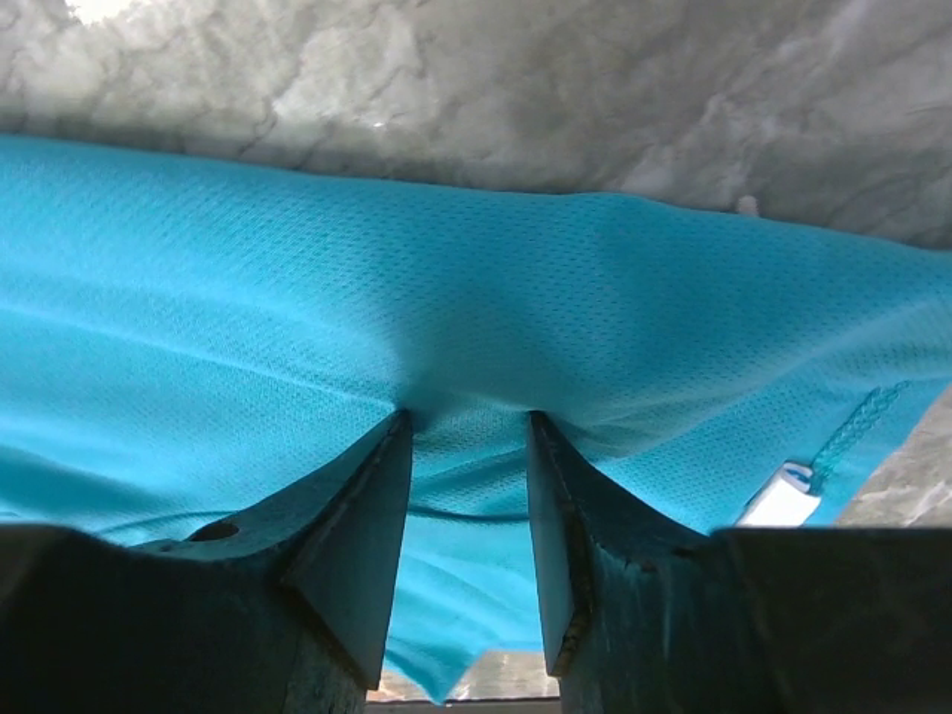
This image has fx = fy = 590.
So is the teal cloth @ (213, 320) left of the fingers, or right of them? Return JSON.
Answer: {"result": "left"}
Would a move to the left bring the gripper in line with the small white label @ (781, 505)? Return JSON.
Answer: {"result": false}
